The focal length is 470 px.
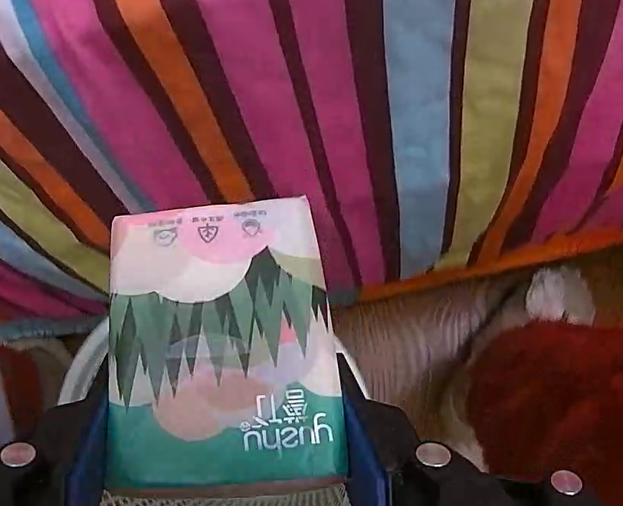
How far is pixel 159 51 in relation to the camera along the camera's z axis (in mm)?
167

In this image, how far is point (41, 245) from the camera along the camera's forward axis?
0.909 feet

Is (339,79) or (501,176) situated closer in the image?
(339,79)

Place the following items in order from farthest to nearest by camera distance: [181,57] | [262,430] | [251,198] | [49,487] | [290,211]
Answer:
[251,198]
[181,57]
[290,211]
[262,430]
[49,487]

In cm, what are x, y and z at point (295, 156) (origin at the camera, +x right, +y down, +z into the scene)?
(-0.7, -4.9, 23.4)

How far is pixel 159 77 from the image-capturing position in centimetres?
17.8

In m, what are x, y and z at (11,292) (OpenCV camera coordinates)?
(-0.255, 0.036, 0.342)

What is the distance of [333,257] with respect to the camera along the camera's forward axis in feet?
1.15

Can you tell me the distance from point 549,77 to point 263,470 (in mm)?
212

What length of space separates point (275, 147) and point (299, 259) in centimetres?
12.6

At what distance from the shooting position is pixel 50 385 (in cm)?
47.7

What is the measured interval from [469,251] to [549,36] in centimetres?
22.0

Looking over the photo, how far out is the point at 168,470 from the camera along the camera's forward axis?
0.09 m

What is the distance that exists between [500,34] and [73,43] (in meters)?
0.18

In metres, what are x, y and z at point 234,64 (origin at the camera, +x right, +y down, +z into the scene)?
(-0.030, -0.077, 0.178)

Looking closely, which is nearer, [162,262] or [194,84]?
[162,262]

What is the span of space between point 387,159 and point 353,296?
245mm

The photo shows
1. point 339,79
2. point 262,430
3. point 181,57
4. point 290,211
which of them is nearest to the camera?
point 262,430

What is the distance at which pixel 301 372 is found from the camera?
10.0 centimetres

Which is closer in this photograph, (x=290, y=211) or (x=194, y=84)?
(x=290, y=211)

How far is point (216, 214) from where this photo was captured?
117 millimetres

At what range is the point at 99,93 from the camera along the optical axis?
0.18 m
